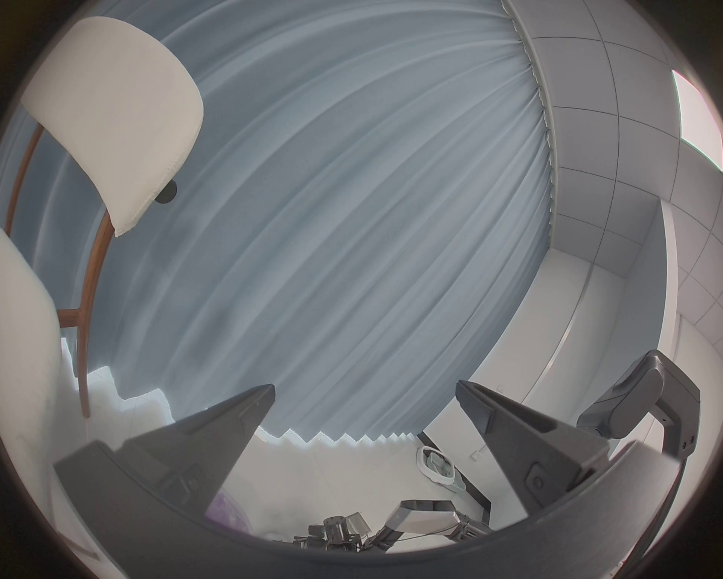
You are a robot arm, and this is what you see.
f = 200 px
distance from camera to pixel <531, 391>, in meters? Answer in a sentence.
From where the picture was taken, pixel <531, 391> is about 1.350 m away.

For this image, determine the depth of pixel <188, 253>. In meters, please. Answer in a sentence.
Pixel <188, 253> has a depth from the camera of 0.302 m.

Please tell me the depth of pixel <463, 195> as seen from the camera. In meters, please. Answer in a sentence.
The estimated depth of pixel <463, 195> from the camera is 0.652 m.

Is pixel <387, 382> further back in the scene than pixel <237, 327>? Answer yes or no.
yes

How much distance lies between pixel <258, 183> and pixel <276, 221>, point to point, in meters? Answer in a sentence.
The distance of pixel <258, 183> from pixel <276, 221> is about 0.121 m.

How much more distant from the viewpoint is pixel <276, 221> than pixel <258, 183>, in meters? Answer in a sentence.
Relative to the camera, pixel <276, 221> is deeper than pixel <258, 183> by 0.112 m.

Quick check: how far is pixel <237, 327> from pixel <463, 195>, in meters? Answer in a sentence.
The distance of pixel <237, 327> from pixel <463, 195> is about 0.855 m.

